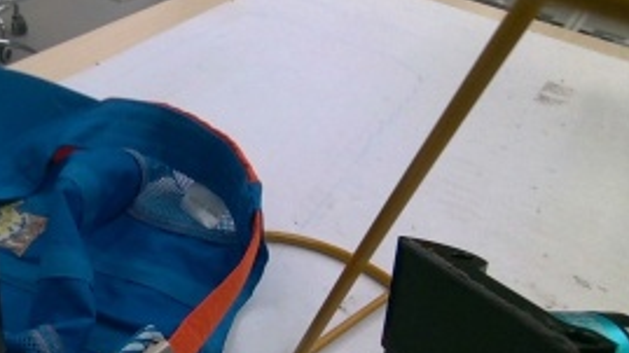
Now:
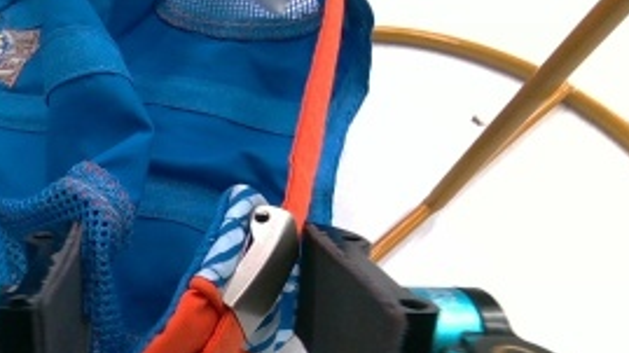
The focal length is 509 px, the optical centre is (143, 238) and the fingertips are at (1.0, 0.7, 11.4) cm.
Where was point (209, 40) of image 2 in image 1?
[160, 233]
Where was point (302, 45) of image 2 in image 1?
[219, 250]
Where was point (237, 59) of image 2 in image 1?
[176, 250]
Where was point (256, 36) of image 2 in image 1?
[190, 234]
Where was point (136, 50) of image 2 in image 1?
[112, 238]
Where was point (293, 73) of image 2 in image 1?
[209, 266]
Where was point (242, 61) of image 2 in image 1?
[178, 252]
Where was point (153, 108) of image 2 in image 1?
[114, 282]
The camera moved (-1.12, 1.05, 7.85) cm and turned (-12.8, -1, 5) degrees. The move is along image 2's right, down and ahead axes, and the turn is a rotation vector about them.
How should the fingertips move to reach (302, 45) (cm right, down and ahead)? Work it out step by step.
In image 1: (219, 250)
Lens distortion: small
With the camera's turn undone = (219, 250) rotated by (12.8, 1, -5) degrees = (226, 128)
Disparity in y = 128 - 45 = 83 px
Pixels from centre = 128 - 238 = -110 px
Depth = (focal length * move down - pixels from centre * move ahead) / disparity = (509 * 1.05 - (-110) * 7.85) / 83 = (534.45 - (-863.5)) / 83 = 1397.95 / 83 = 16.8 cm
Right of the camera = (x - centre x) * depth / focal length = (302 - 143) * 16.8 / 509 = 5.2 cm
Down from the camera = (y - centre y) * depth / focal length = (45 - 238) * 16.8 / 509 = -6.4 cm
Offset = (right, down, depth) - fingertips = (5.2, -6.4, 16.8) - (1.0, 0.7, 11.4) = (4.2, -7.1, 5.4) cm
Would closing now pinch that exact spot? no
